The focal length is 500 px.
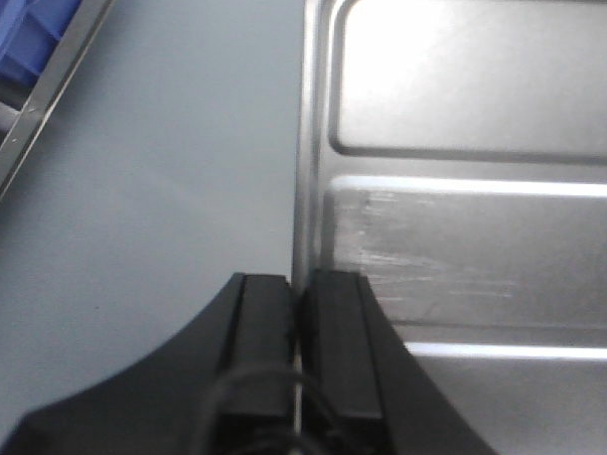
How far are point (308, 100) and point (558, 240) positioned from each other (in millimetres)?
72

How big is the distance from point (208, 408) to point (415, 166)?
77mm

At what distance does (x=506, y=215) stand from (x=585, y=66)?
0.129 ft

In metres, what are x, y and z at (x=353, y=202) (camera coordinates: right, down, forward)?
(0.012, -0.006, 0.120)

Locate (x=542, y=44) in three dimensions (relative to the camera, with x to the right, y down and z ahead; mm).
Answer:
(56, -43, 117)

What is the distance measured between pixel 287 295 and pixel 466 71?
0.222ft

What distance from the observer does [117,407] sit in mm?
62

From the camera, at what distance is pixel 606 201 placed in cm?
12.6

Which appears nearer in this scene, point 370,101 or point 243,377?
point 243,377

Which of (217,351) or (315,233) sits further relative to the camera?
(315,233)

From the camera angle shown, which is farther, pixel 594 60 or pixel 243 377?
pixel 594 60

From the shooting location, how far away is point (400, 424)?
68mm

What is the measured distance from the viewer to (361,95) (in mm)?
116

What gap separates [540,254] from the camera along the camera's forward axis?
12.7 cm

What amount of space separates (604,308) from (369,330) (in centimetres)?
7.3

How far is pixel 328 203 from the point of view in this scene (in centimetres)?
11.9

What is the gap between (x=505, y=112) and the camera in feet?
0.391

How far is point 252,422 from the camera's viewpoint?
6.8 cm

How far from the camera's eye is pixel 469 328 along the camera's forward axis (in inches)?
5.18

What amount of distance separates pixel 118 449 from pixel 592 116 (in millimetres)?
120

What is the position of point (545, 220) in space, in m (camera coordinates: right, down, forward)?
(0.059, -0.002, 0.124)
